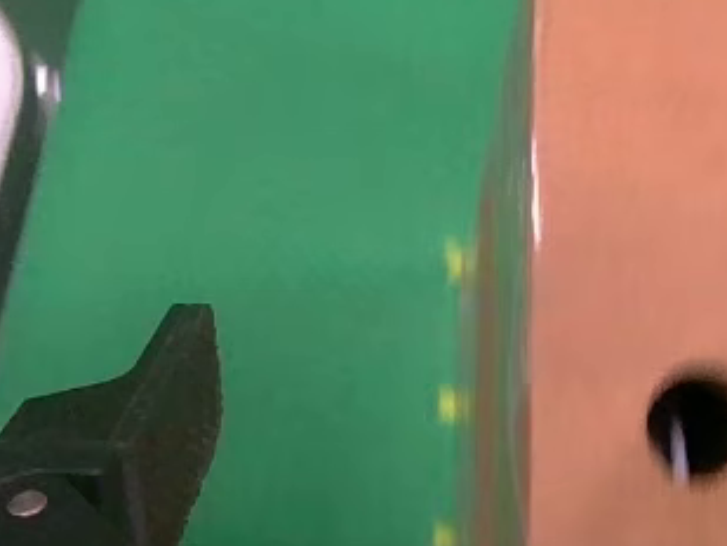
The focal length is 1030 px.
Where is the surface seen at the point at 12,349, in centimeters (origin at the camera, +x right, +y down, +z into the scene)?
(-14.2, 3.2, 44.2)

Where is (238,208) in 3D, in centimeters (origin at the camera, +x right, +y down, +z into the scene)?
(-5.1, -2.7, 44.3)

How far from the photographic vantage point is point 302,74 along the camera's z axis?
0.453 m

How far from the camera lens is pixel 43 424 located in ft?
0.395

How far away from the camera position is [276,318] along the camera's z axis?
430 millimetres

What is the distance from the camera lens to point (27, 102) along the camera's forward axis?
1.019 m

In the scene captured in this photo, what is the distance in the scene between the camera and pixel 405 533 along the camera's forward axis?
1.323 feet

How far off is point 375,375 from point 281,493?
0.059m

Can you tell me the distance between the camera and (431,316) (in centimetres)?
42.2

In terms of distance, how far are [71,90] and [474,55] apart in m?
0.176

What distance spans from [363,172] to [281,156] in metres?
0.036

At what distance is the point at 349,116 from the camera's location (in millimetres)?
446

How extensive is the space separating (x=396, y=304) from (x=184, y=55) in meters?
0.147

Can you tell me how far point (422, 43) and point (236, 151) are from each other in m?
0.093

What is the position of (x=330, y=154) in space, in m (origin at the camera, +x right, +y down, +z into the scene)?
(-0.013, -0.051, 0.443)

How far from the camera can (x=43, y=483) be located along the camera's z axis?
0.108 metres

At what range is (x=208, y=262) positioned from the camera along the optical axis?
43.9 centimetres
